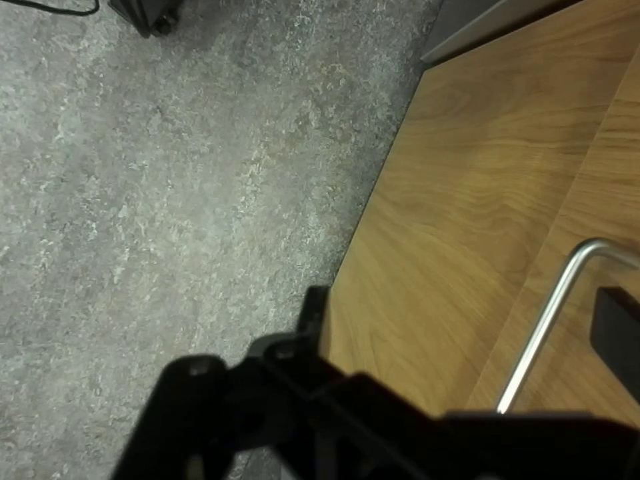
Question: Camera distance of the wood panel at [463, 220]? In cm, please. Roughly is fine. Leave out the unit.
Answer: 44

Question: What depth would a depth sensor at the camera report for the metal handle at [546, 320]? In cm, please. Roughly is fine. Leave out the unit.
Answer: 22

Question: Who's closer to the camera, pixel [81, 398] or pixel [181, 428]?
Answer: pixel [181, 428]

